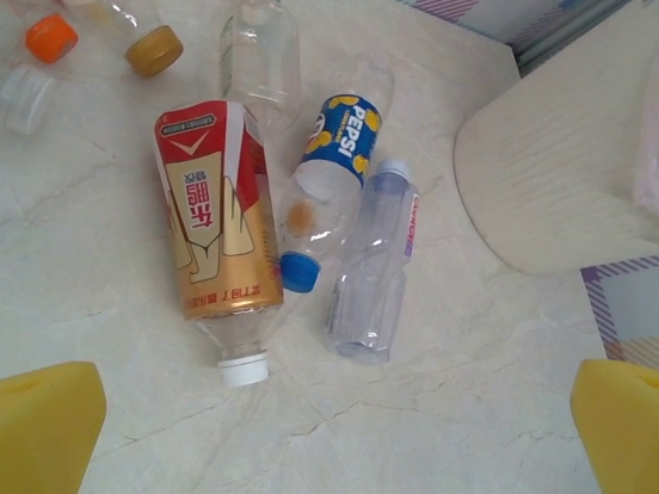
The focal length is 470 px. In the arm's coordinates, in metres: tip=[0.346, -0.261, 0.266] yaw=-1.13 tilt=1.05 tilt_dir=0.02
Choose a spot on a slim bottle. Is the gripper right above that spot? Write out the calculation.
Slim bottle: at (373, 269)
Spot straight below the gripper: (94, 422)
Offset right in the picture ≈ 0.166 m
Offset up in the picture ≈ 0.108 m
Picture right, in the arm's axes = (cos(yaw), sin(yaw)) = (cos(-1.13), sin(-1.13)) = (0.427, -0.904)
Picture up, in the arm's axes = (-sin(yaw), cos(yaw)) = (0.904, 0.427)
Move = offset right × picture right + offset up × picture up = 0.166 × (0.427, -0.904) + 0.108 × (0.904, 0.427) = (0.169, -0.104) m
New position = tip + move = (0.346, -0.261) + (0.169, -0.104) = (0.515, -0.365) m
Length of the move = √(0.169² + (-0.104)²) = 0.198 m
Lined up (within 0.02 m)? 0.198 ≥ 0.02, so no
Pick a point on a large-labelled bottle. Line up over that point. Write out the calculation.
Large-labelled bottle: at (215, 220)
Spot straight below the gripper: (94, 422)
Offset right in the picture ≈ 0.035 m
Offset up in the picture ≈ 0.112 m
Picture right, in the arm's axes = (cos(yaw), sin(yaw)) = (cos(-1.13), sin(-1.13)) = (0.427, -0.904)
Picture up, in the arm's axes = (-sin(yaw), cos(yaw)) = (0.904, 0.427)
Move = offset right × picture right + offset up × picture up = 0.035 × (0.427, -0.904) + 0.112 × (0.904, 0.427) = (0.116, 0.016) m
New position = tip + move = (0.346, -0.261) + (0.116, 0.016) = (0.462, -0.245) m
Length of the move = √(0.116² + 0.016²) = 0.117 m
Lined up to begin with (within 0.02 m)? 0.117 ≥ 0.02, so no
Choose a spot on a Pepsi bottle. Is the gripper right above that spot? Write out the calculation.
Pepsi bottle: at (340, 142)
Spot straight below the gripper: (94, 422)
Offset right in the picture ≈ 0.130 m
Offset up in the picture ≈ 0.204 m
Picture right, in the arm's axes = (cos(yaw), sin(yaw)) = (cos(-1.13), sin(-1.13)) = (0.427, -0.904)
Picture up, in the arm's axes = (-sin(yaw), cos(yaw)) = (0.904, 0.427)
Move = offset right × picture right + offset up × picture up = 0.130 × (0.427, -0.904) + 0.204 × (0.904, 0.427) = (0.240, -0.030) m
New position = tip + move = (0.346, -0.261) + (0.240, -0.030) = (0.586, -0.291) m
Length of the move = √(0.240² + (-0.030)²) = 0.242 m
Lined up (within 0.02 m)? 0.242 ≥ 0.02, so no
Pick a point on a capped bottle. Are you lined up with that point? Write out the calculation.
Capped bottle: at (257, 41)
Spot straight below the gripper: (94, 422)
Offset right in the picture ≈ 0.056 m
Offset up in the picture ≈ 0.280 m
Picture right, in the arm's axes = (cos(yaw), sin(yaw)) = (cos(-1.13), sin(-1.13)) = (0.427, -0.904)
Picture up, in the arm's axes = (-sin(yaw), cos(yaw)) = (0.904, 0.427)
Move = offset right × picture right + offset up × picture up = 0.056 × (0.427, -0.904) + 0.280 × (0.904, 0.427) = (0.277, 0.069) m
New position = tip + move = (0.346, -0.261) + (0.277, 0.069) = (0.623, -0.192) m
Length of the move = √(0.277² + 0.069²) = 0.285 m
Lined up (within 0.02 m)? 0.285 ≥ 0.02, so no
